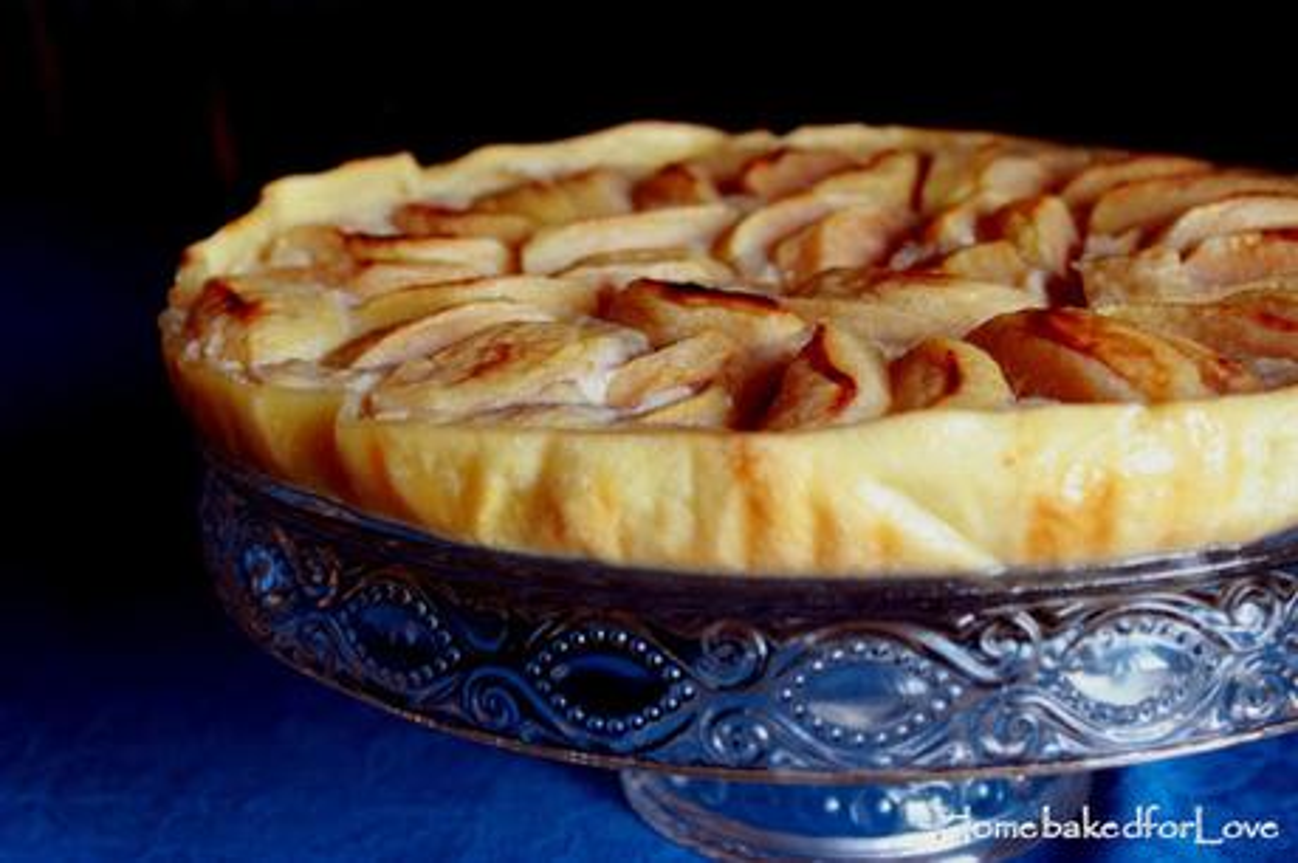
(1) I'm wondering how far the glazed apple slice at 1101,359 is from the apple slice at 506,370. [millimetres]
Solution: 123 millimetres
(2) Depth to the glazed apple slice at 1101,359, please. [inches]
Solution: 23.5 inches
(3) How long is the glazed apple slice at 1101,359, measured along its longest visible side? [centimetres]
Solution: 5.8 centimetres
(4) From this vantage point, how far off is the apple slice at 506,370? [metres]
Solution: 0.623 metres
